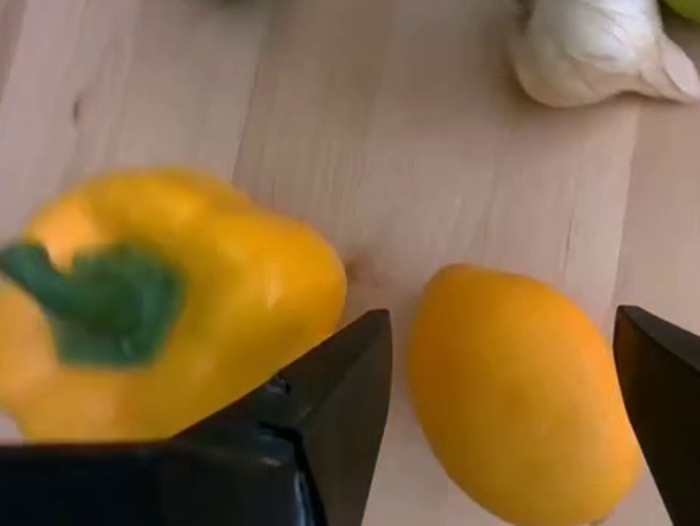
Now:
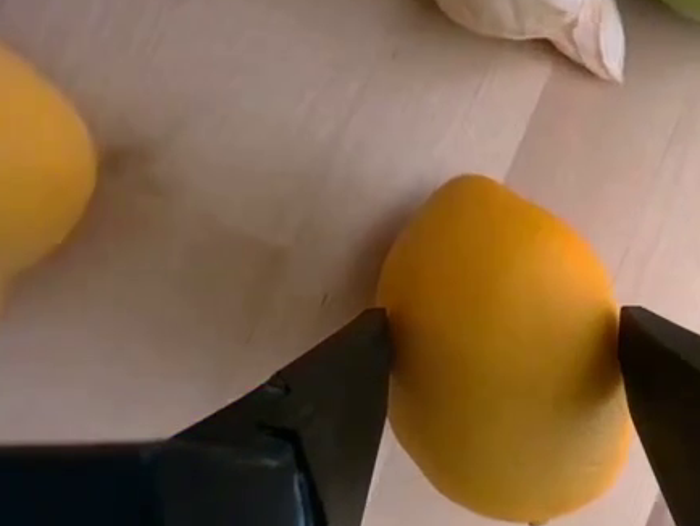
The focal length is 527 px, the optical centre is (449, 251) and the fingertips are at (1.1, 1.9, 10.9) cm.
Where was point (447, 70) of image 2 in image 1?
[553, 139]
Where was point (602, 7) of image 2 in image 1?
[660, 53]
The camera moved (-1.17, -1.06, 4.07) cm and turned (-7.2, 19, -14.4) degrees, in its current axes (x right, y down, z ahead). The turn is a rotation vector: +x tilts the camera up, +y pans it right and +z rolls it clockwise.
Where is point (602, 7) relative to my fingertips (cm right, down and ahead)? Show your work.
Match in image 1: (660, 53)
Lens distortion: small
Corrected for the turn = (660, 53) rotated by (7.2, -19, 14.4) degrees = (530, 31)
Disparity in x = 530 - 602 = -72 px
Pixels from centre = 530 - 449 = 81 px
Depth = (focal length * move right - pixels from centre * move ahead) / disparity = (527 * (-1.17) - 81 * 4.07) / (-72) = (-616.59 - 329.67) / (-72) = -946.26 / (-72) = 13.1 cm
Right of the camera = (x - centre x) * depth / focal length = (602 - 449) * 13.1 / 527 = 3.8 cm
Down from the camera = (y - centre y) * depth / focal length = (7 - 251) * 13.1 / 527 = -6.1 cm
From the fingertips = (right, down, depth) - fingertips = (3.8, -6.1, 13.1) - (1.1, 1.9, 10.9) = (2.7, -8.0, 2.2) cm
Between the fingers? no
